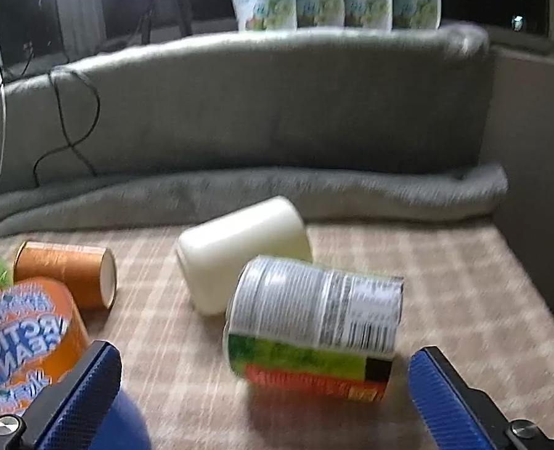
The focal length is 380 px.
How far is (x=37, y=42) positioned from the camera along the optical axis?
0.91m

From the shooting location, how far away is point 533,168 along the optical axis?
422 millimetres

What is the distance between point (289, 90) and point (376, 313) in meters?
0.28

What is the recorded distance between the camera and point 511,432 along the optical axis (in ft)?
0.21

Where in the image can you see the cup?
(244,252)

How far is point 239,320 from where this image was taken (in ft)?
0.67

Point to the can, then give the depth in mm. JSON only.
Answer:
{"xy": [315, 326], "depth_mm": 198}

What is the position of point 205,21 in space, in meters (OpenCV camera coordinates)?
(-0.218, -0.647, 1.062)

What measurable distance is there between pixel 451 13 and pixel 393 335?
3.963 ft

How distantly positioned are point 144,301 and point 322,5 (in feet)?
1.41

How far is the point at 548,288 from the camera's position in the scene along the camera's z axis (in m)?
0.53

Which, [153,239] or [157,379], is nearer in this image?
[157,379]

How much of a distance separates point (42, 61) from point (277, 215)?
1.02 m

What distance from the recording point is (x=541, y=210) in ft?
1.49

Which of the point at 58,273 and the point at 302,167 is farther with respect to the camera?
the point at 302,167

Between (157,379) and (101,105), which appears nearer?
(157,379)

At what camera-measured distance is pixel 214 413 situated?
0.23 m

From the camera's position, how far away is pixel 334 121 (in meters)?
0.41

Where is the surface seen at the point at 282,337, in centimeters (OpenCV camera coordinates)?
(0.3, 6.0, 19.9)
